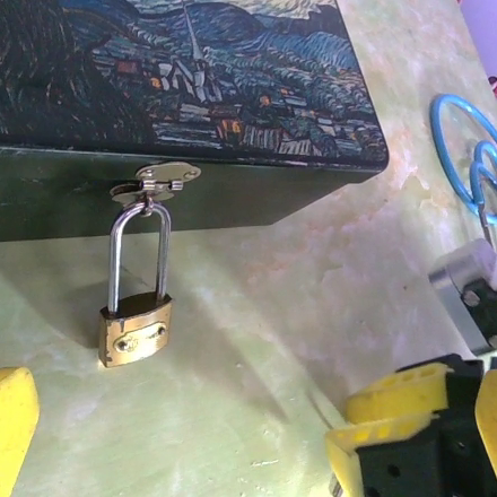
My fingers reach the dark painted box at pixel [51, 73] once I move 2.3 inches left, 1.9 inches up and 2.3 inches forward.
Aligning the TCP with the padlock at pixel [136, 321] requires a shift to the left.
The padlock lies ahead of the gripper tips, along the gripper axis, by 2.6 inches.
